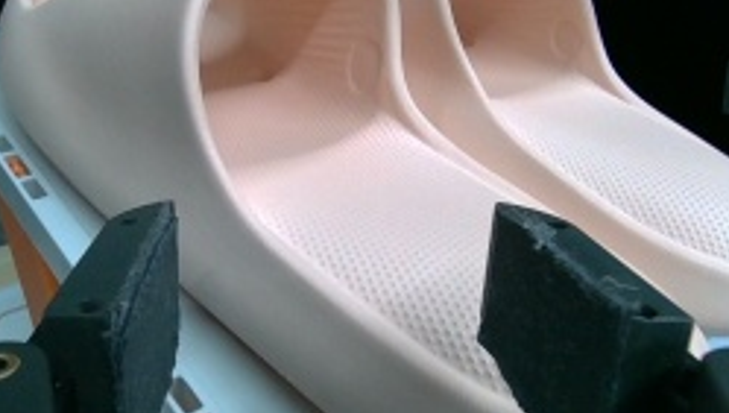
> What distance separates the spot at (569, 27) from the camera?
Around 26.9 cm.
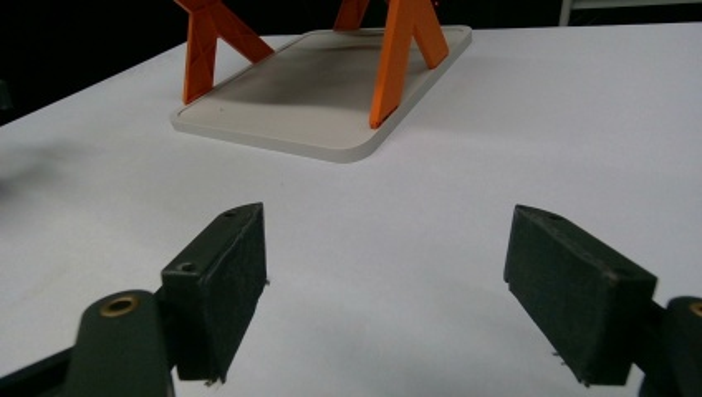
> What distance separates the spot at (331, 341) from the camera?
Around 15.7 cm.
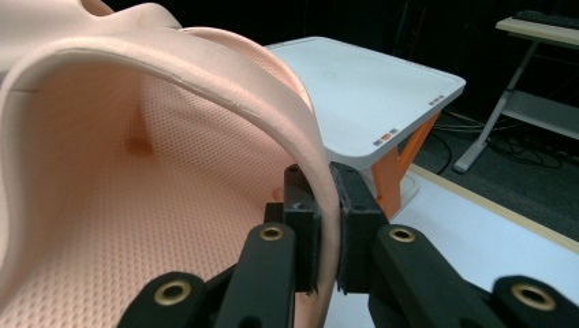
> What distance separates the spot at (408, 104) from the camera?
Around 29.3 cm.
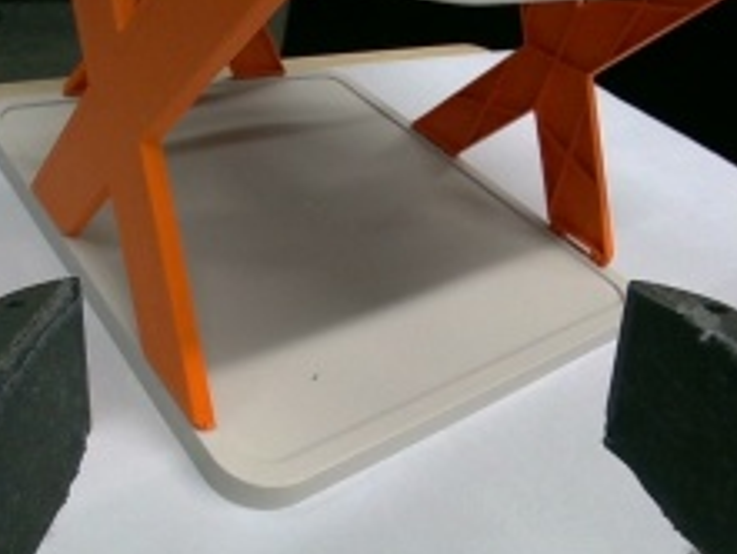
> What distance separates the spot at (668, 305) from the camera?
Around 9.1 cm.
